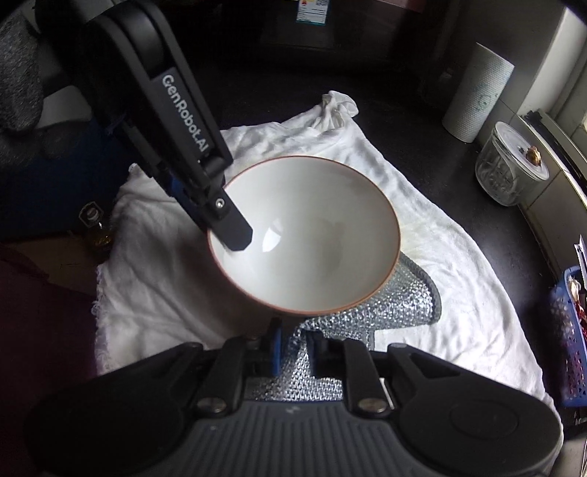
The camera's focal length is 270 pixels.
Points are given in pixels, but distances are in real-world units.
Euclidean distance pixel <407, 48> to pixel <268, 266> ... 489 mm
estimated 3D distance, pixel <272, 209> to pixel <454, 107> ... 397 mm
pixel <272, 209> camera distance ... 181 mm
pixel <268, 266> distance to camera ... 168 mm
